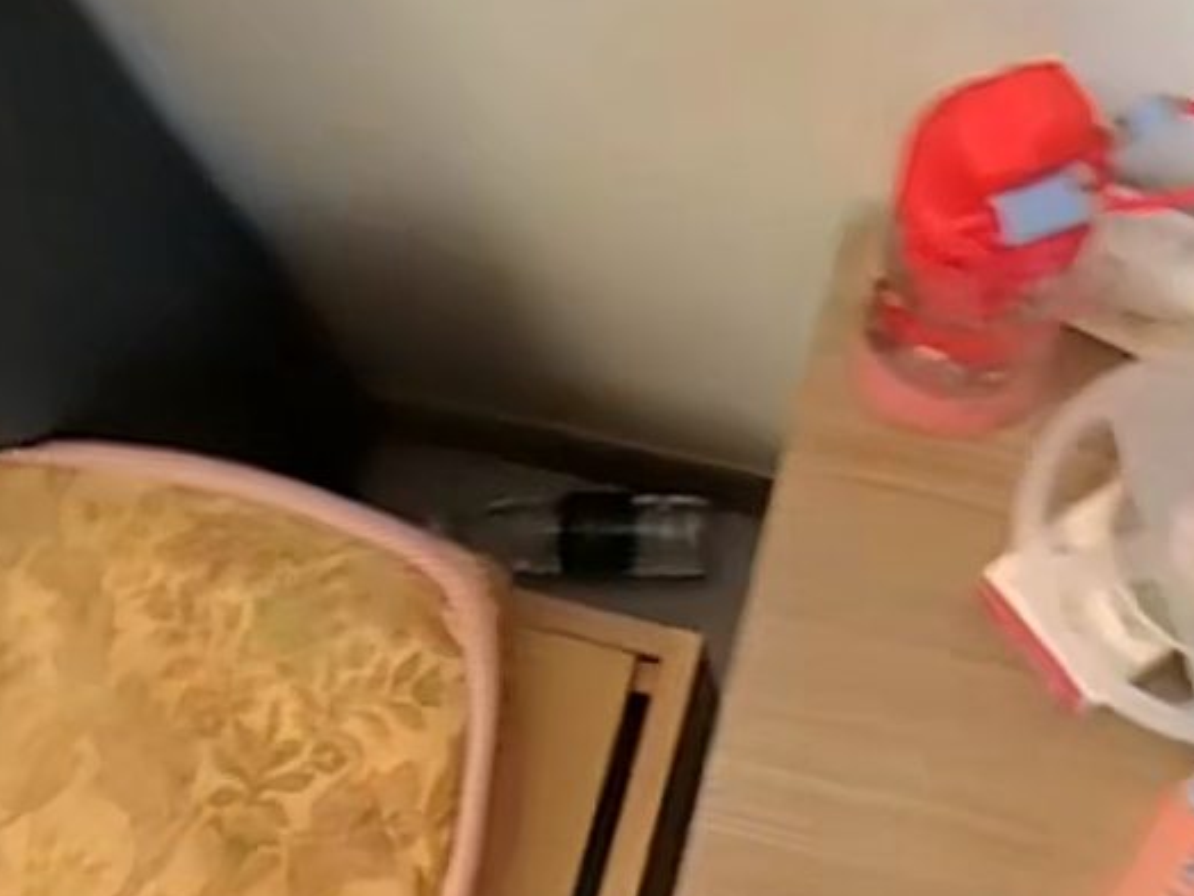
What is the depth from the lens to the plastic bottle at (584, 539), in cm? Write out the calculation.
Opposite edges: (484, 515), (712, 524)
Actual size parallel to the image plane ≈ 18.2 cm
Size in the image = √((712 - 484)² + (524 - 515)²) = 228 px
Focal length ≈ 1390 px
Distance = focal length · actual size / size in the image = 1390 · 18.2 / 228 = 111.0 cm
